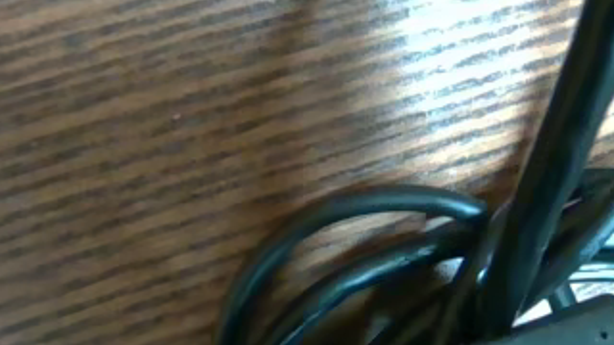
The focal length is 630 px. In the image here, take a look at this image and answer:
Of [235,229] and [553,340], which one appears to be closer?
[553,340]

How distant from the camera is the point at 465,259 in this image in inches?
3.63

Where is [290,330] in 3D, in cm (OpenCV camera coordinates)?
(-0.2, 2.4, 9.6)

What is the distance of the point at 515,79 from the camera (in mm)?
93

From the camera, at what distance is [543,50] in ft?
0.301

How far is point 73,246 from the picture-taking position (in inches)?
3.62

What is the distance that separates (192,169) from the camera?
0.298 ft

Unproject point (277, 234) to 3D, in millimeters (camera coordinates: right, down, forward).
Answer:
(-4, 9, 94)

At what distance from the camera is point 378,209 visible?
3.68 inches

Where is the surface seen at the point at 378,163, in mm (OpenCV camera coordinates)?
(11, -1, 94)

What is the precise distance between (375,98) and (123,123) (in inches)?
1.39

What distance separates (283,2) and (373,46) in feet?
0.046

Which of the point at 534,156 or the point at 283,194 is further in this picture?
the point at 283,194

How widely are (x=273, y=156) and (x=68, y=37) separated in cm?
3.1

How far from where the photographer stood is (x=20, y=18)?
84mm

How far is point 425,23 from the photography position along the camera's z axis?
8.9 centimetres

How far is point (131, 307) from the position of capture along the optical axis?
95mm

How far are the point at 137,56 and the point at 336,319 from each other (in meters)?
0.049

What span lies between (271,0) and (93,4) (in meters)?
0.023

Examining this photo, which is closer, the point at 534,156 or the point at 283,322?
the point at 534,156
